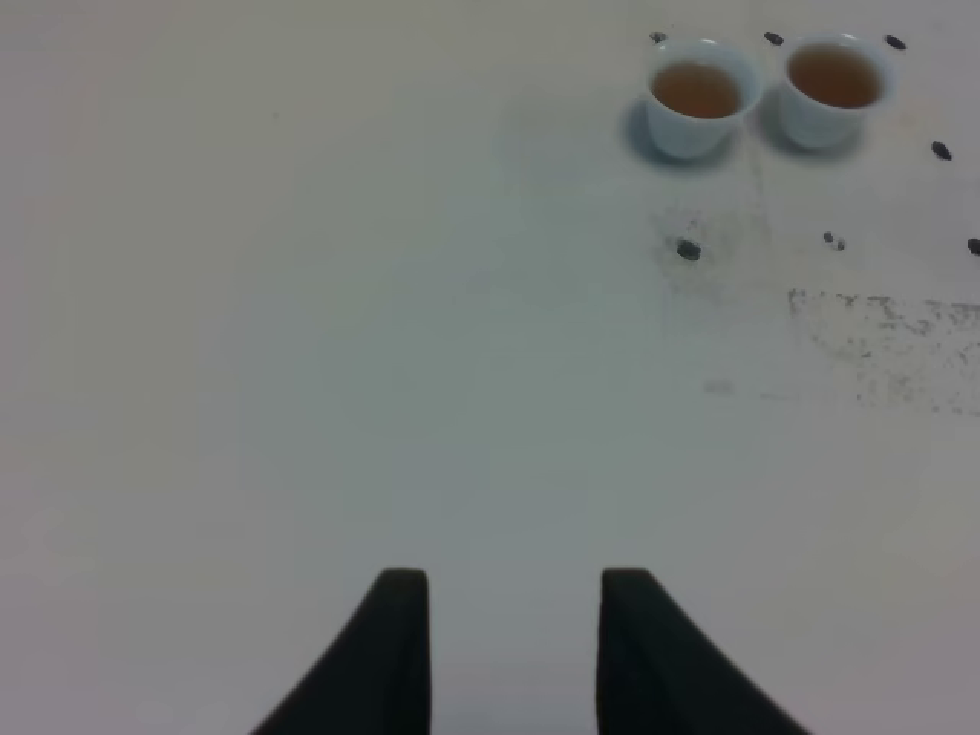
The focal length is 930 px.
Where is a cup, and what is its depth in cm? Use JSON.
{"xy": [685, 137], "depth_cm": 44.5}
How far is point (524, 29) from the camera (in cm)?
51.5
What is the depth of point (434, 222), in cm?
44.1
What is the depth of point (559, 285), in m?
0.428
